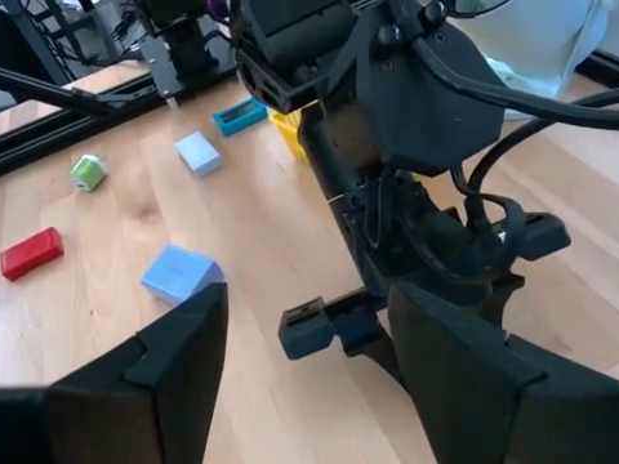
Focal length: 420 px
Operator: Width across the green block at (88, 173), please. (in millimetres) Number only.
Robot: 43
Operator: How far does the blue plug block at (182, 271) lie from the point of view of this shot? (in millimetres) Number only.
Robot: 367
